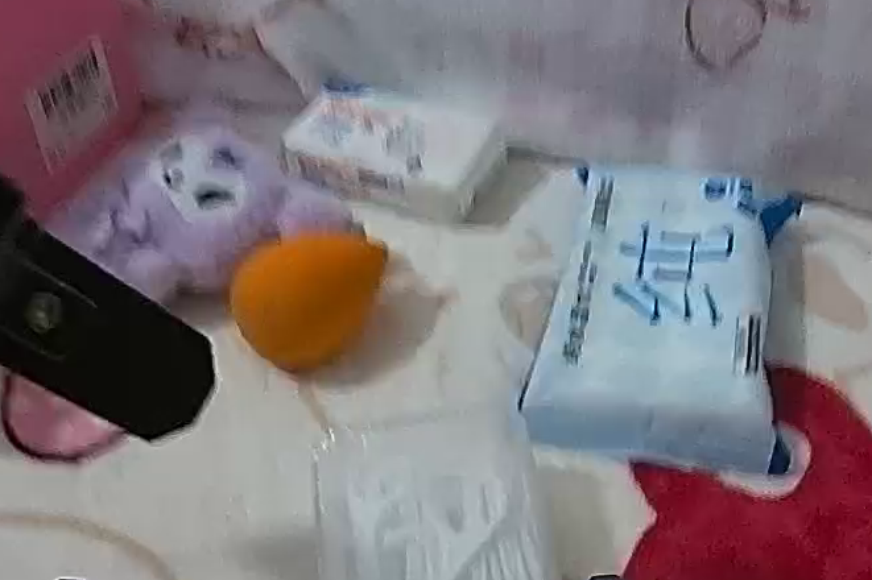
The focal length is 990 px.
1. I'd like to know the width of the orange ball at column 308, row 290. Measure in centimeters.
About 4.5 centimeters
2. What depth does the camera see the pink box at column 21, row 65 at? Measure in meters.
About 0.351 meters
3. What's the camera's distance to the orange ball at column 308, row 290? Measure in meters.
About 0.308 meters
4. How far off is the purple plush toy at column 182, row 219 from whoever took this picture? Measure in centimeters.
About 33.3 centimeters
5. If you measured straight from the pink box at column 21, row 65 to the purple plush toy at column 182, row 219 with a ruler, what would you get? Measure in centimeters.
About 9.6 centimeters
